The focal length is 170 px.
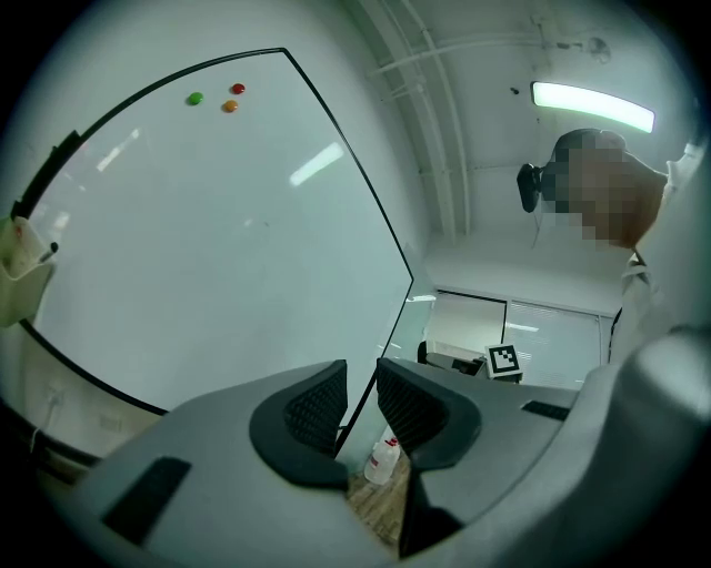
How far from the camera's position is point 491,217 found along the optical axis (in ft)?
6.564

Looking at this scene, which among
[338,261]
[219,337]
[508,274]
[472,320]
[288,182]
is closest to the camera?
[219,337]

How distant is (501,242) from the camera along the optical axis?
6.652 ft

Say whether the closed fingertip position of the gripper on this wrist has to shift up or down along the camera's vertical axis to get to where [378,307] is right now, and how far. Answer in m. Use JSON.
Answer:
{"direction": "down", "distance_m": 0.067}

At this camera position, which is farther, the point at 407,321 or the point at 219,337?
the point at 407,321

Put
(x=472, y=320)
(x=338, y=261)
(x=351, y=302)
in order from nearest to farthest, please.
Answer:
(x=338, y=261) < (x=351, y=302) < (x=472, y=320)

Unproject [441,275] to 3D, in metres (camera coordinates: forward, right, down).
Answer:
(2.183, 1.188, -0.073)

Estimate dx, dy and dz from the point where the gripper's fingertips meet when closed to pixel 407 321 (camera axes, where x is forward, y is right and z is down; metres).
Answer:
(1.392, 0.467, 0.323)

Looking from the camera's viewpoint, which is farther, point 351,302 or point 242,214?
point 351,302

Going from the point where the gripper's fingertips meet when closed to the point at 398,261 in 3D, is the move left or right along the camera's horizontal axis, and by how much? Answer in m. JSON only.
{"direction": "right", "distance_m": 0.207}

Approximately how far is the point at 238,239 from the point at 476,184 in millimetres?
2624

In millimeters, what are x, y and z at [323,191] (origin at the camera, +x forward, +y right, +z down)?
(441, -92, -256)

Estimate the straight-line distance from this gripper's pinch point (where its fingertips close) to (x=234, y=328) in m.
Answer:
0.332

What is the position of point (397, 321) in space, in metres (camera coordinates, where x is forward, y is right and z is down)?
(0.911, 0.230, 0.227)

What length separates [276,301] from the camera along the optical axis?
0.374 meters

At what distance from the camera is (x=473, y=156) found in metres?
1.491

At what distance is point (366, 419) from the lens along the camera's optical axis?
1220 millimetres

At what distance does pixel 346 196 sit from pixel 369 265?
0.268 meters

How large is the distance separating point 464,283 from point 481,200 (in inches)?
47.61

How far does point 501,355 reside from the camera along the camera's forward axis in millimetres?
238

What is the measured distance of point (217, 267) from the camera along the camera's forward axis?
26.9cm

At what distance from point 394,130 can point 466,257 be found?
1.893 metres

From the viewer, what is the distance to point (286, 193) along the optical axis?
1.177ft

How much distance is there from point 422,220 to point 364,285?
2063 millimetres

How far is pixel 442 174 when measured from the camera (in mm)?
1715

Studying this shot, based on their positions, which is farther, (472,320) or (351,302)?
(472,320)

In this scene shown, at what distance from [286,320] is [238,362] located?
0.494 feet
